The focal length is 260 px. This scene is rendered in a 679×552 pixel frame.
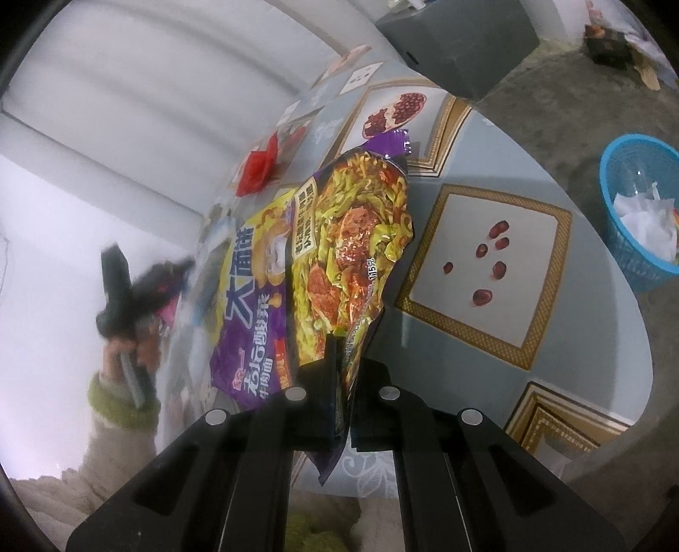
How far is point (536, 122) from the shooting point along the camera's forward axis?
0.471 meters

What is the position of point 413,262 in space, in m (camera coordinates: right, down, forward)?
(0.031, -0.007, 0.114)

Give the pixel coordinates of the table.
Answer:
(594,318)

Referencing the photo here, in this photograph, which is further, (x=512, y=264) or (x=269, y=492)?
(x=512, y=264)

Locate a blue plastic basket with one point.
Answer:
(636, 204)

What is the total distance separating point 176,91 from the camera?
0.734 meters

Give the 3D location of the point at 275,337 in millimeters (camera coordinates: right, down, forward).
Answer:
(-33, 28, 120)

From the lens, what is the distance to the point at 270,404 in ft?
0.238

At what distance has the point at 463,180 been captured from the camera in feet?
0.352

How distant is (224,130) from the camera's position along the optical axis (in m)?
0.968

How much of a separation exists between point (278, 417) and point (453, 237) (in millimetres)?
95

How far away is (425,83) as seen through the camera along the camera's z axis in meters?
0.159

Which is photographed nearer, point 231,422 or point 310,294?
point 231,422

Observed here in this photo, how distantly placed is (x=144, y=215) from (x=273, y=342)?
139.1cm

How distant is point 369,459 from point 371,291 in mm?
72

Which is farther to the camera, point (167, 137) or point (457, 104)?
point (167, 137)

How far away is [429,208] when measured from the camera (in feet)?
0.384

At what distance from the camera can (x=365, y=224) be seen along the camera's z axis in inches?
3.85

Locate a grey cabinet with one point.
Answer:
(458, 38)

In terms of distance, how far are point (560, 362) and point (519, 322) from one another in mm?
21

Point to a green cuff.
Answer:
(109,406)
